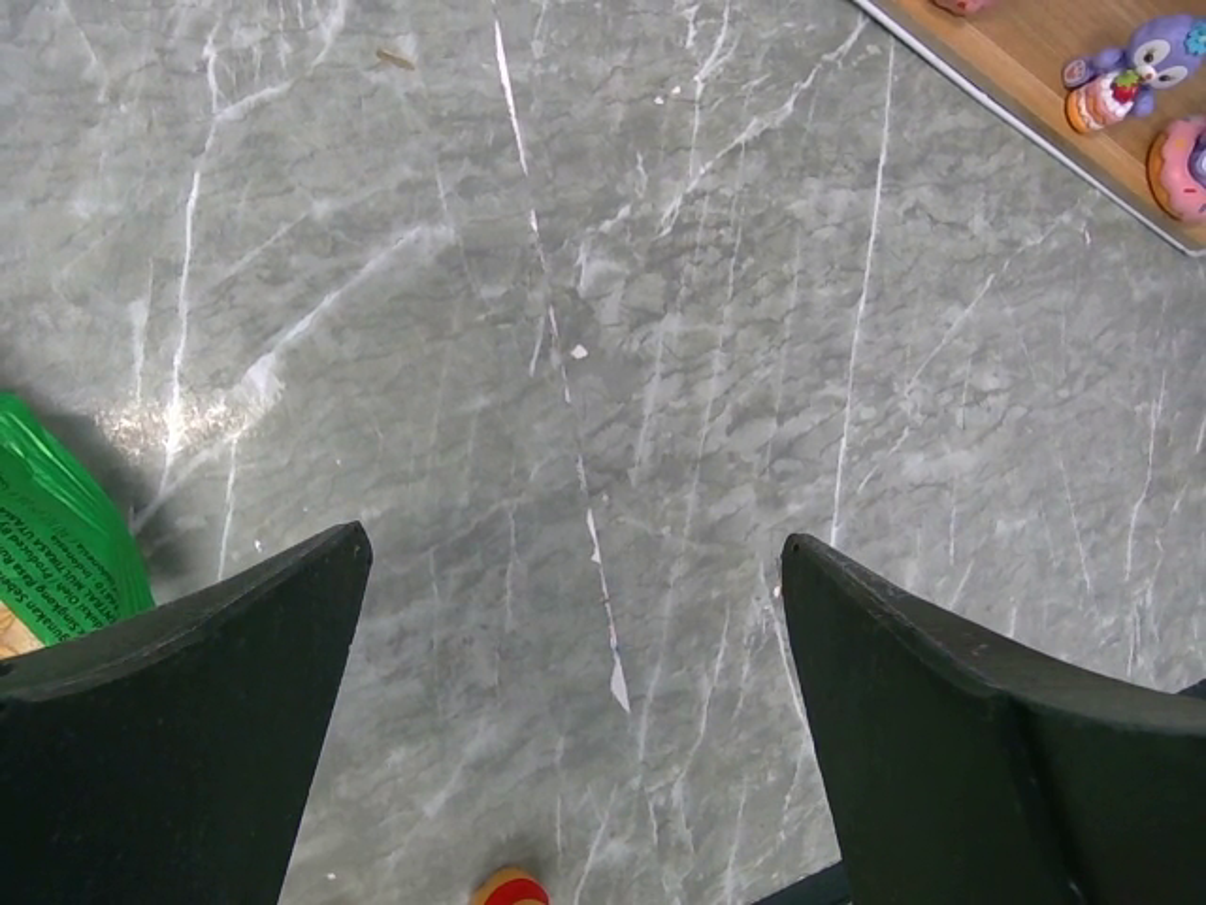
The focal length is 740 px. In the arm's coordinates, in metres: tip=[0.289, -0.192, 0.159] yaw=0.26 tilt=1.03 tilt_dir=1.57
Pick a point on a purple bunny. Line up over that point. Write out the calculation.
Purple bunny: at (1165, 51)
Going straight down, the gripper lands at: (436, 534)
Error right in the image ≈ 0.342 m
Error up in the image ≈ 0.247 m
Image right, in the arm's axes = (cos(yaw), sin(yaw)) = (cos(0.26), sin(0.26)) = (0.966, 0.257)
Image up, in the arm's axes = (-sin(yaw), cos(yaw)) = (-0.257, 0.966)
Move = error right · image right + error up · image up = 0.342 · (0.966, 0.257) + 0.247 · (-0.257, 0.966) = (0.267, 0.326) m
Target = tip + move = (0.289, -0.192) + (0.267, 0.326) = (0.556, 0.134) m
Distance to move = √(0.267² + 0.326²) = 0.421 m
Lined up already (within 0.02 m)? 0.421 ≥ 0.02, so no
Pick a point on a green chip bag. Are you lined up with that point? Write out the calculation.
Green chip bag: at (72, 575)
Going straight down, the gripper lands at: (436, 534)
Error right in the image ≈ -0.104 m
Error up in the image ≈ -0.011 m
Image right, in the arm's axes = (cos(yaw), sin(yaw)) = (cos(0.26), sin(0.26)) = (0.966, 0.257)
Image up, in the arm's axes = (-sin(yaw), cos(yaw)) = (-0.257, 0.966)
Move = error right · image right + error up · image up = -0.104 · (0.966, 0.257) + (-0.011) · (-0.257, 0.966) = (-0.098, -0.037) m
Target = tip + move = (0.289, -0.192) + (-0.098, -0.037) = (0.191, -0.229) m
Distance to move = √((-0.098)² + (-0.037)²) = 0.105 m
Lined up (within 0.02 m)? 0.105 ≥ 0.02, so no
